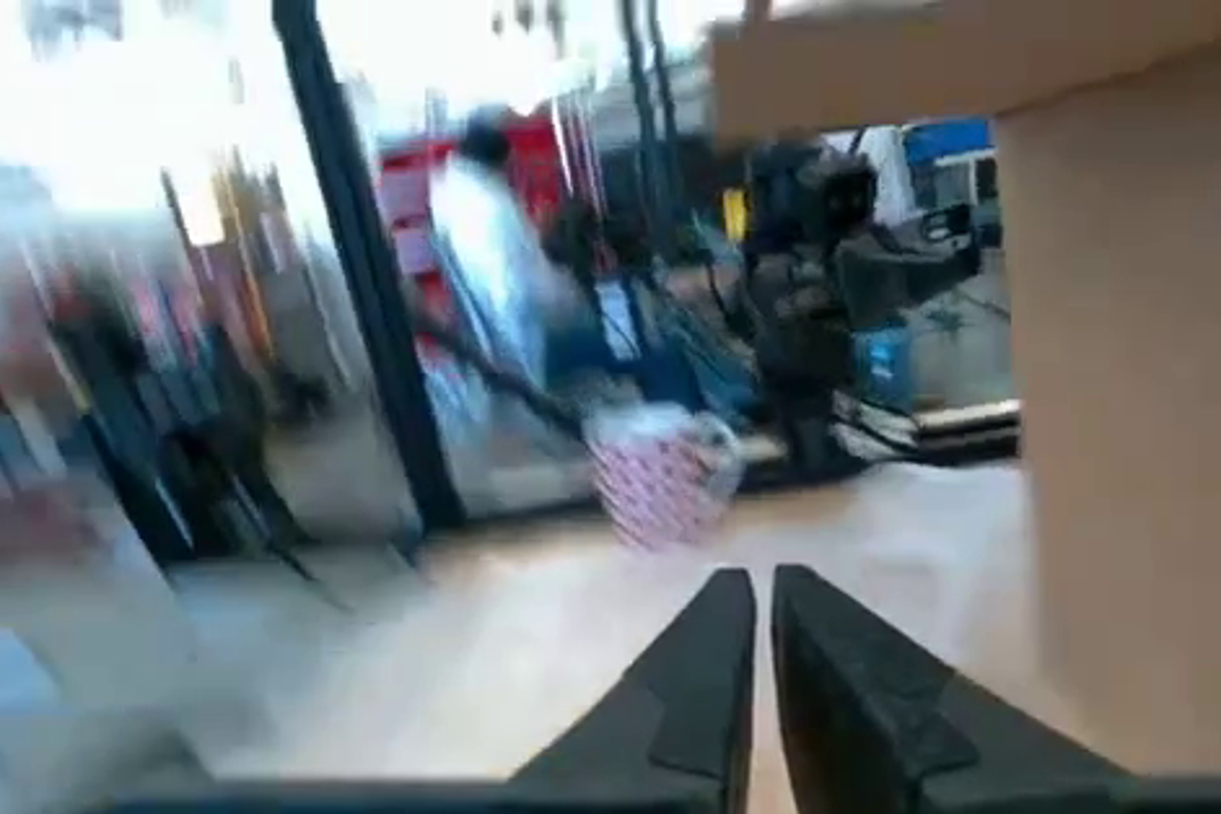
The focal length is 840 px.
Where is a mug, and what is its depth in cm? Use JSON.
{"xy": [670, 465], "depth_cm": 64.4}
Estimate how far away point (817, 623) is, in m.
0.086
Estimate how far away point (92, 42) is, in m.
1.976
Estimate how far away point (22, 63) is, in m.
1.980
